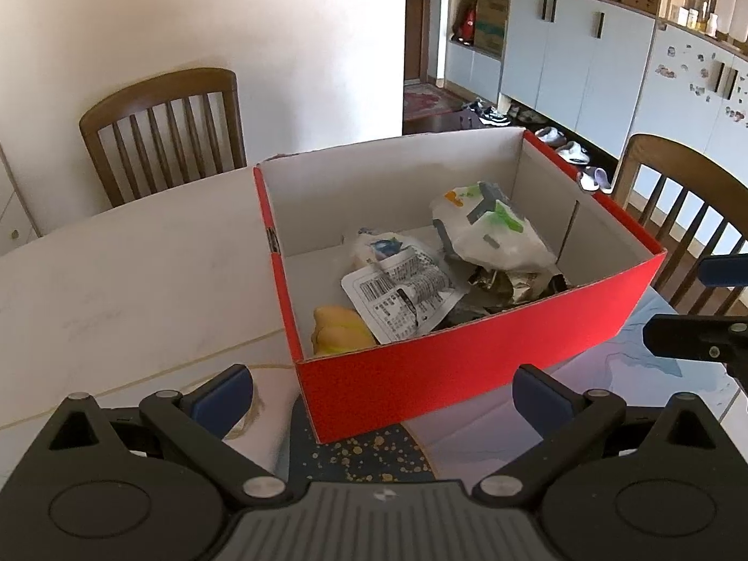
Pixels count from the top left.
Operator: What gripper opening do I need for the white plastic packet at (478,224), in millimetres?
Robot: roughly 58 mm
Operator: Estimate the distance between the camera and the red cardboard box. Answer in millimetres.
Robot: roughly 363 mm
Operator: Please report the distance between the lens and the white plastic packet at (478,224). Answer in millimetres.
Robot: roughly 304 mm
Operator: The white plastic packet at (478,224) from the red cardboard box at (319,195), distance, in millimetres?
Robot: roughly 148 mm
